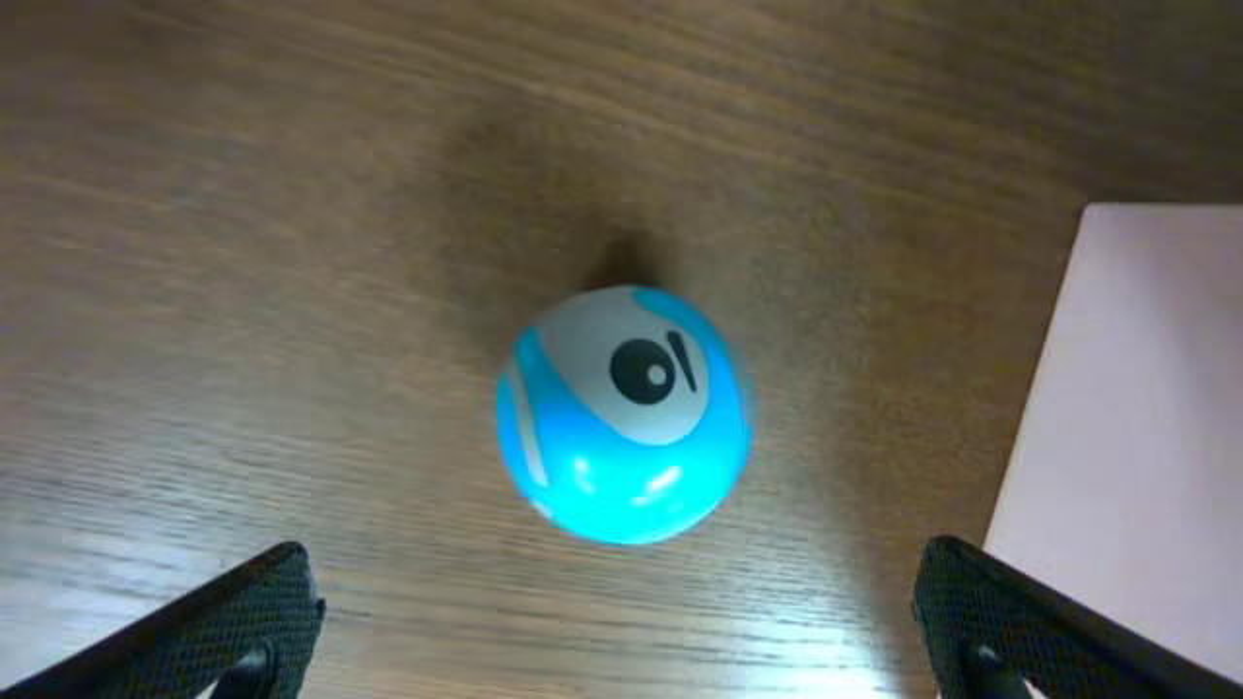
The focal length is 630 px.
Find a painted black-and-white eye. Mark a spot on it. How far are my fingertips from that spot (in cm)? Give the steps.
Where the fingertips would meet: at (616, 574), depth: about 9.5 cm
Painted black-and-white eye: at (628, 360), depth: about 12.5 cm
Ahead = object depth - fingertip depth = 12.5 - 9.5 = 3.0 cm
Right of the fingertips: about 0.2 cm
Down from the fingertips: about -3.2 cm
Straight-line distance = sqrt(ahead^2 + right^2 + down^2) = sqrt(3.0^2 + 0.2^2 + (-3.2)^2) = 4.4 cm
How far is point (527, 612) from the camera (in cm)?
19.8
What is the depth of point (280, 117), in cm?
16.0
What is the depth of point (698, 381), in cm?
12.8
